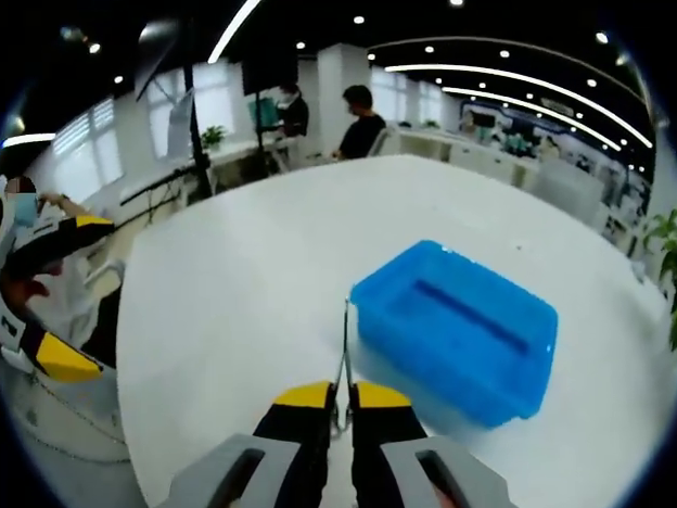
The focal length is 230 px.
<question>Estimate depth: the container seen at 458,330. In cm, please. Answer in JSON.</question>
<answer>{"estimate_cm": 19.8}</answer>
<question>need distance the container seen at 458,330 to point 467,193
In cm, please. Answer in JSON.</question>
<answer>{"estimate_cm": 49.7}</answer>
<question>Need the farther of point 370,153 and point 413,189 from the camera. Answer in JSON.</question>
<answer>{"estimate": "point 370,153"}</answer>
